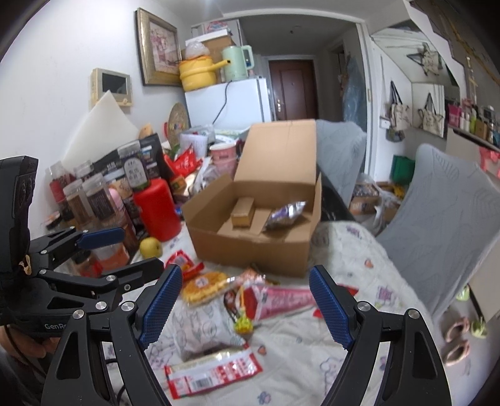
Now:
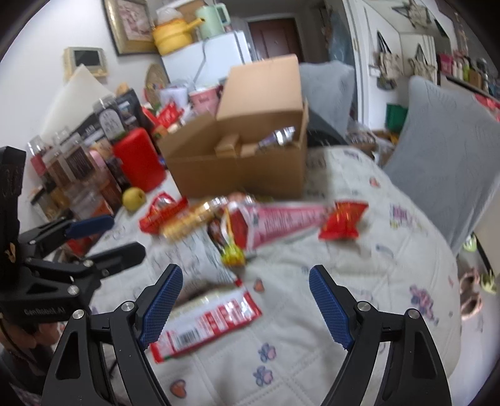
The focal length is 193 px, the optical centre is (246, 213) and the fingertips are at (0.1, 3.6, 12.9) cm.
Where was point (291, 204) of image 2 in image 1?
[295, 285]
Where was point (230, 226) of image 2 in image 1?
[243, 300]
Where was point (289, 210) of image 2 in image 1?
[293, 292]
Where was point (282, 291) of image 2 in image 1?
[279, 356]
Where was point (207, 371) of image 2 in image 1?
out of view
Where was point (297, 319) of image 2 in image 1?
[289, 377]
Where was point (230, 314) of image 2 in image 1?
[238, 368]
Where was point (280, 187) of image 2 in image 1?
[287, 268]
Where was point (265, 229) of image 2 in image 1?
[271, 305]
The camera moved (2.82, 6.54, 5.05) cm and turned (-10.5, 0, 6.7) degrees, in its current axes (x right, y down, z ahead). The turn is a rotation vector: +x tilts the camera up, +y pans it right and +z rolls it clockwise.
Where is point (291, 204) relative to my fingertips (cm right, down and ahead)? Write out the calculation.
In image 1: (295, 285)
Lens distortion: too large to triangulate
Estimated depth ≈ 25.4 cm
Right of the camera ≈ 6.1 cm
Down from the camera ≈ -1.2 cm
Offset = (right, down, depth) - fingertips = (6.1, -1.2, 25.4) - (0.1, 3.6, 12.9) = (6.0, -4.8, 12.5) cm
If I closed now, would that point be between the fingertips? no
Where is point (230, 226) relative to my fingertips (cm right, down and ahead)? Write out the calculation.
In image 1: (243, 300)
Lens distortion: too large to triangulate
Estimated depth ≈ 24.6 cm
Right of the camera = (x - centre x) × depth / focal length = (230 - 246) × 24.6 / 193 = -2.0 cm
Down from the camera = (y - centre y) × depth / focal length = (226 - 213) × 24.6 / 193 = 1.7 cm
Offset = (right, down, depth) - fingertips = (-2.0, 1.7, 24.6) - (0.1, 3.6, 12.9) = (-2.1, -1.9, 11.7) cm
If I closed now, would that point be between the fingertips? no
